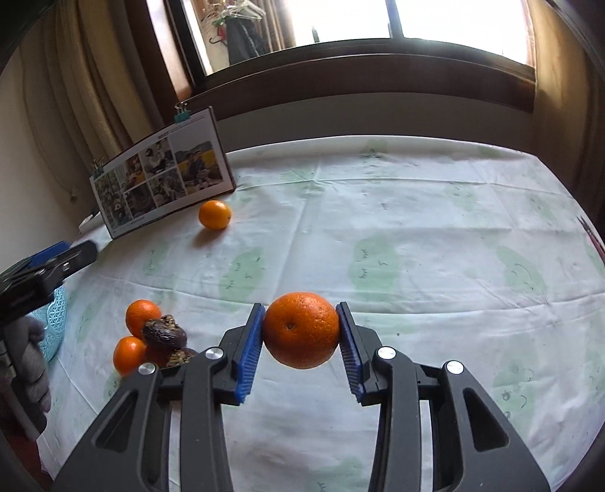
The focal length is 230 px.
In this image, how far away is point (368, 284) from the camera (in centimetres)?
18.3

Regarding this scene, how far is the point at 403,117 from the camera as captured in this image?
51.4cm

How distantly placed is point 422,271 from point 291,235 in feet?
0.440

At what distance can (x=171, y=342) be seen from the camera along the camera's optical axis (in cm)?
15.1

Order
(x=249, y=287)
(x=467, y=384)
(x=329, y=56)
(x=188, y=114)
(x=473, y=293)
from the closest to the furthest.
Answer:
1. (x=467, y=384)
2. (x=473, y=293)
3. (x=249, y=287)
4. (x=188, y=114)
5. (x=329, y=56)

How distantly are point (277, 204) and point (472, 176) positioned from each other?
0.905 ft

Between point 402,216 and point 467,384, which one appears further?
point 402,216

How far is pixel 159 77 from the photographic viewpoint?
530 millimetres

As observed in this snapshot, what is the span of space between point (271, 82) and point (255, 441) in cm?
73.9

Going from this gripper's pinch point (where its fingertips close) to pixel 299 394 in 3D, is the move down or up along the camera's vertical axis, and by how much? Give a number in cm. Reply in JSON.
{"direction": "down", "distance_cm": 5.9}

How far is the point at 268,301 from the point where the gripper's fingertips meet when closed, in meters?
0.070

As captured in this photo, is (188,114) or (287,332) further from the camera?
(188,114)

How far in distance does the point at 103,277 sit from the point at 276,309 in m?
0.360

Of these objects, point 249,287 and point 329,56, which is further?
point 329,56

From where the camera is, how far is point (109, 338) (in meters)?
0.191

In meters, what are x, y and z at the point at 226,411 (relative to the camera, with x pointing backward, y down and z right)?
(-0.130, 0.115, -0.053)

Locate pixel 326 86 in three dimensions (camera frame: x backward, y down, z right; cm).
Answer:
(-52.0, -44.6, 7.0)

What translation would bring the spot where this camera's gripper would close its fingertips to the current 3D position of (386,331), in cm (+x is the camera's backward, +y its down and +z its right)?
(-2.1, 2.2, 6.0)

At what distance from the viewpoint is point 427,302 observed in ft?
0.515

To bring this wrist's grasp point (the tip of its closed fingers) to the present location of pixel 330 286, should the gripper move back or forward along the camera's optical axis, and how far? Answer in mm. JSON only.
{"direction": "forward", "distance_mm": 60}

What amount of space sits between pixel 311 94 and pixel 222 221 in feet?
1.637

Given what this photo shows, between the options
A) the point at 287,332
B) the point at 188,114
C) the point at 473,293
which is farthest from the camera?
the point at 188,114

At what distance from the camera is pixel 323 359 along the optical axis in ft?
0.320

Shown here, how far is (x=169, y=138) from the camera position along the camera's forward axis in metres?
0.299

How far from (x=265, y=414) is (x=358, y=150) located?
0.362 m

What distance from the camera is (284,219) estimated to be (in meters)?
0.265

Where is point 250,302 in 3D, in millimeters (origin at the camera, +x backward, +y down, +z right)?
(-195, 46, -44)
